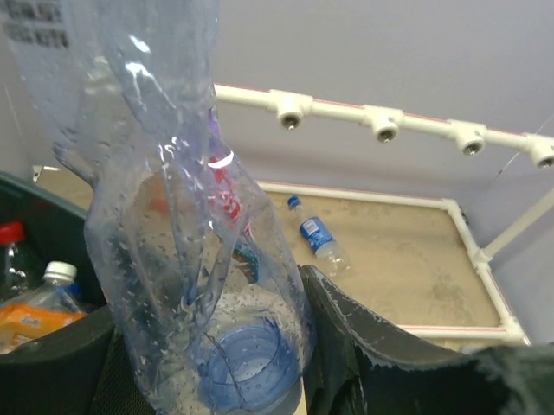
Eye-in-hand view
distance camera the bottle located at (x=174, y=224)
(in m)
I'd estimate 0.080 meters.
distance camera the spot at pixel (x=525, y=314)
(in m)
I'd estimate 0.927 meters.
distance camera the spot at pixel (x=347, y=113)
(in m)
I'd estimate 0.572 meters.
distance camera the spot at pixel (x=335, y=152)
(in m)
I'd estimate 0.929 meters.
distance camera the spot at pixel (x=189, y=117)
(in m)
I'd estimate 0.086 meters.
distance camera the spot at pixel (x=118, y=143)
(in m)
I'd estimate 0.081 meters.
